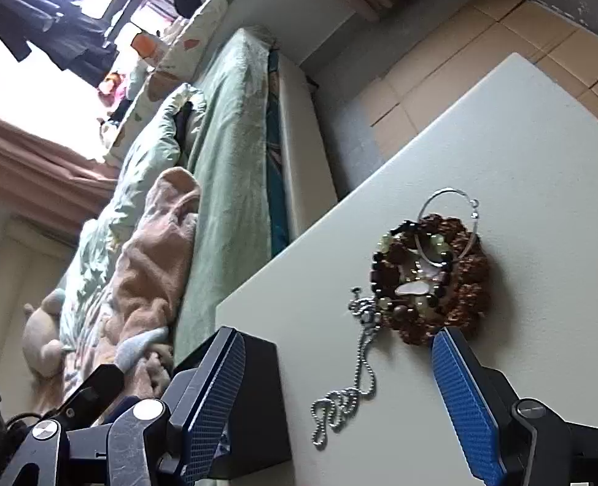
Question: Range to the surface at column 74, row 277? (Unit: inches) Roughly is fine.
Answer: Estimated at 59 in.

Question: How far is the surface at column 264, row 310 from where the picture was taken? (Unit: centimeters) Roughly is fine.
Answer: The depth is 39 cm.

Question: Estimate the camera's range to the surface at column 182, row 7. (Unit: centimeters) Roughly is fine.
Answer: Depth: 156 cm.

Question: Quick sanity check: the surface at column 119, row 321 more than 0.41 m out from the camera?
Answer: Yes.

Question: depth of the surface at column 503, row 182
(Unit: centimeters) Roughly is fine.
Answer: I'd estimate 22 cm.

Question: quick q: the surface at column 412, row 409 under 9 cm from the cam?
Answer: No.

